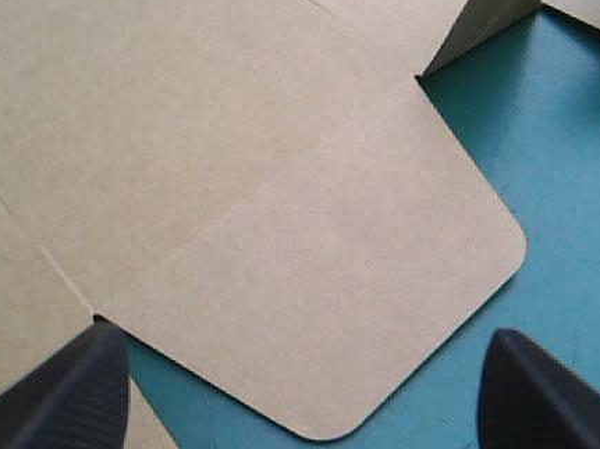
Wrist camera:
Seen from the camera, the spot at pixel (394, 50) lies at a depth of 35 centimetres.
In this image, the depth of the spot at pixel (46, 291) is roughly 27 centimetres.
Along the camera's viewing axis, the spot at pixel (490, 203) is 30 centimetres out.
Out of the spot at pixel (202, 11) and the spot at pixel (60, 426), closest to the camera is the spot at pixel (60, 426).
